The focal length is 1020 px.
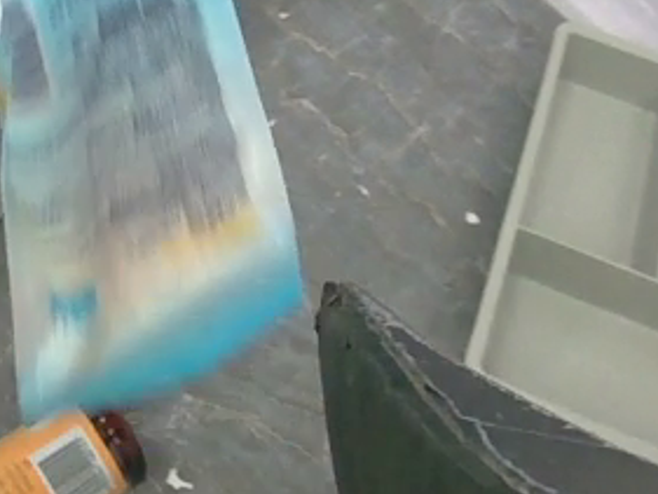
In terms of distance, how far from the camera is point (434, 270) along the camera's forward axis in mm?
503

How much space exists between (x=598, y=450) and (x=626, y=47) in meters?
0.510

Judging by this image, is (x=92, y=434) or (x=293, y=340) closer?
(x=92, y=434)

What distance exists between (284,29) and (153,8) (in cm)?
34.1

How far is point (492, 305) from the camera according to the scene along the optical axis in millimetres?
457

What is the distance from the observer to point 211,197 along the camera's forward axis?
248mm

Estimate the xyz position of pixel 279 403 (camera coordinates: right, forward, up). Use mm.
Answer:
(-23, 446, -68)

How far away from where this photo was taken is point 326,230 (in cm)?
50.1

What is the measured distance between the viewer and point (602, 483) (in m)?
0.082

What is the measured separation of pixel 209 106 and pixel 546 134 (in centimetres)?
35.0

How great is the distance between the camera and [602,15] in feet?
2.056

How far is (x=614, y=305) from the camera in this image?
1.674 ft

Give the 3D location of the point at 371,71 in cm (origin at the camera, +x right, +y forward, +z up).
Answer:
(2.1, 56.4, 9.7)

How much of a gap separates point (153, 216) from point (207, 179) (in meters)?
0.016

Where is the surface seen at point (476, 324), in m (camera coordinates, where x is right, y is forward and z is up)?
(0.060, 0.450, -0.032)

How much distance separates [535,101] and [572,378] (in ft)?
0.546

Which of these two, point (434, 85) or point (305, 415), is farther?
point (434, 85)

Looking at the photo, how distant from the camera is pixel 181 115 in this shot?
242 millimetres

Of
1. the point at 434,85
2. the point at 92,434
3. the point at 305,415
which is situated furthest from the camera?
the point at 434,85

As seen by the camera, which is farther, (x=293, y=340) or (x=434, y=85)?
(x=434, y=85)

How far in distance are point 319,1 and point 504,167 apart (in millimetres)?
143

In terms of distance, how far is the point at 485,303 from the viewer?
456 mm

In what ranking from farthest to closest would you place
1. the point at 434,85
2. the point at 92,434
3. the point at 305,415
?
the point at 434,85
the point at 305,415
the point at 92,434
